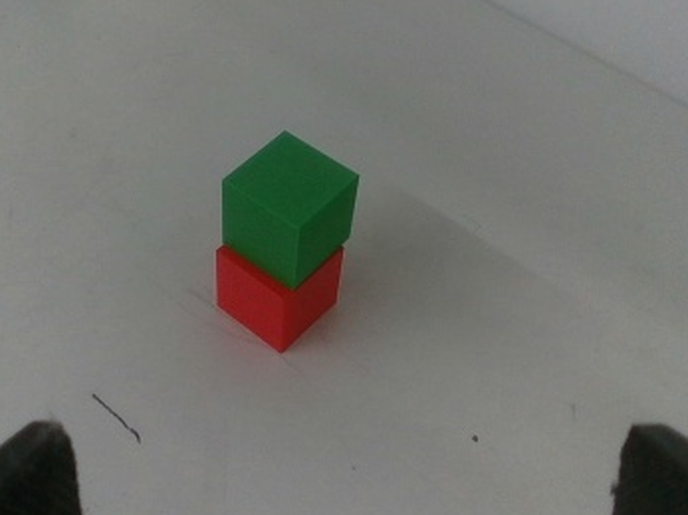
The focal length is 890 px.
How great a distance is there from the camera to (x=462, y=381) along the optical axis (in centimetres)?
50.0

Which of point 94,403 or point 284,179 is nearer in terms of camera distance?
point 284,179

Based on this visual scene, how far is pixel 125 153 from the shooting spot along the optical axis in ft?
1.911

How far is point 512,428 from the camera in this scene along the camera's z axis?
0.484m

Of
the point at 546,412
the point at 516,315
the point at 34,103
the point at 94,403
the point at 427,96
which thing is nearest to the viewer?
the point at 94,403

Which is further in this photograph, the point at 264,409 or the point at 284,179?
the point at 264,409

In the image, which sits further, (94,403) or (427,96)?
(427,96)

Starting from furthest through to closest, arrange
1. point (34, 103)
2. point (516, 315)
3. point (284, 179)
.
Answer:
point (34, 103), point (516, 315), point (284, 179)

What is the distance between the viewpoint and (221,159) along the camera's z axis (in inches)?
23.19

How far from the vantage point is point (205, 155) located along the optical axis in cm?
59.0

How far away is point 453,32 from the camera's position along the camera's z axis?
0.712 metres

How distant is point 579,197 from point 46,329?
0.353 meters

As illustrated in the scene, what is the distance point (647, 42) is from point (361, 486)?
16.48 inches

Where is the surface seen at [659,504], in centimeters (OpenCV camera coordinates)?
(3.6, 2.9, 10.7)

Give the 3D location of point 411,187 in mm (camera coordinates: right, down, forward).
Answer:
(44, -47, 594)

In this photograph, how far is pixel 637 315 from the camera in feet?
1.795

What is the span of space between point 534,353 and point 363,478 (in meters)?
0.131

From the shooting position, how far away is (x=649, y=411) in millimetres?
504

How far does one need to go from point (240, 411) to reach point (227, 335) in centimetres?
4.8

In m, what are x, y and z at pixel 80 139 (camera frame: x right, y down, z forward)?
(-0.175, -0.078, 0.585)

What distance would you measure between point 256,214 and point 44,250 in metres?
0.162

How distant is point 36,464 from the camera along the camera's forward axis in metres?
0.099

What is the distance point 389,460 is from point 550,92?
33.9 centimetres
